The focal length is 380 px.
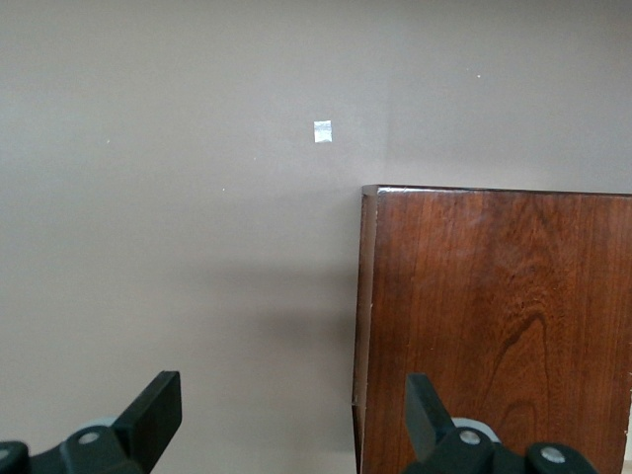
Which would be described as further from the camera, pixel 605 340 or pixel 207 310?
pixel 207 310

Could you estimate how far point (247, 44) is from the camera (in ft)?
1.733

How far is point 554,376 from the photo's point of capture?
1.195 feet

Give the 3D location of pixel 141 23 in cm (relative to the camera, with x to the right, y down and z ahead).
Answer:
(-24.7, -30.4, 52.9)

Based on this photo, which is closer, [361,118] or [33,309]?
[361,118]

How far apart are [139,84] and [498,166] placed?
523mm

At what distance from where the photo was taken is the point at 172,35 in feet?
1.737

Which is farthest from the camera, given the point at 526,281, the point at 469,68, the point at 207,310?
the point at 207,310

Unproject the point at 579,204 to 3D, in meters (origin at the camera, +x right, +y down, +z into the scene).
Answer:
(0.235, -0.033, 0.342)

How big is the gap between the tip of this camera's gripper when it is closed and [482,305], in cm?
25.2

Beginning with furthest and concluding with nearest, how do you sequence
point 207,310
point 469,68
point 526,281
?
point 207,310, point 469,68, point 526,281

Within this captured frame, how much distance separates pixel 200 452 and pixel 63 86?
1.950 feet

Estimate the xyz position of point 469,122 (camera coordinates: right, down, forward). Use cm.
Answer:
(21.2, -16.7, 53.5)

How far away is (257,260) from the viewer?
56.9 cm

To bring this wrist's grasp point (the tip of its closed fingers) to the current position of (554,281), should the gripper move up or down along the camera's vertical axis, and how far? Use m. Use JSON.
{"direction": "up", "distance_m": 0.025}

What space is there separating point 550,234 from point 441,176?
0.221 meters

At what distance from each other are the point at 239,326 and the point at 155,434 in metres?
0.464

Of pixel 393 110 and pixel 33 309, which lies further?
pixel 33 309

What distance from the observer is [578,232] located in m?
0.345

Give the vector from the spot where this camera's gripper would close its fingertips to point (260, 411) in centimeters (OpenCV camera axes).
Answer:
(-8.2, 20.5, 43.6)

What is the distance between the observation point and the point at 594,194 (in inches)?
13.48

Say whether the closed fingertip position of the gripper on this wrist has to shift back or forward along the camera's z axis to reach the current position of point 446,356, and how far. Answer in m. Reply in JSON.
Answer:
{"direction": "forward", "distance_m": 0.200}

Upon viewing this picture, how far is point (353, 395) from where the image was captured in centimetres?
59.0

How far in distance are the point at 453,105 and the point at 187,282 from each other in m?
0.465

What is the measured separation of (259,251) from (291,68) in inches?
10.34

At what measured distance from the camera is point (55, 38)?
535 mm

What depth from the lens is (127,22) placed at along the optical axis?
0.529 m
